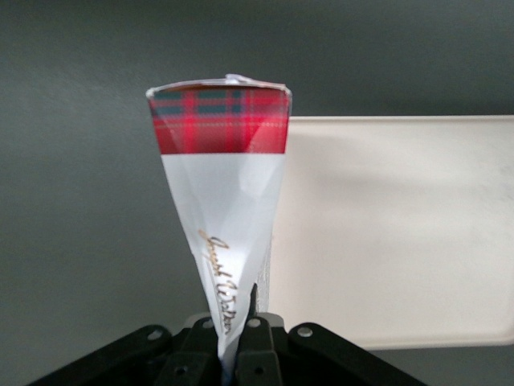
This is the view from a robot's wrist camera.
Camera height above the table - 32.6 centimetres
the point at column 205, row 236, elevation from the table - 22.9 centimetres
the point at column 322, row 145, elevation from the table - 0.0 centimetres
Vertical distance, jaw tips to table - 17.7 centimetres
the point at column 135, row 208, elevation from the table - 0.0 centimetres
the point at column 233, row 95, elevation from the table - 22.8 centimetres
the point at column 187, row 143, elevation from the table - 22.8 centimetres
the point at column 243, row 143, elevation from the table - 22.8 centimetres
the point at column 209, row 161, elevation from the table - 22.8 centimetres
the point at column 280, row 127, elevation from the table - 22.6 centimetres
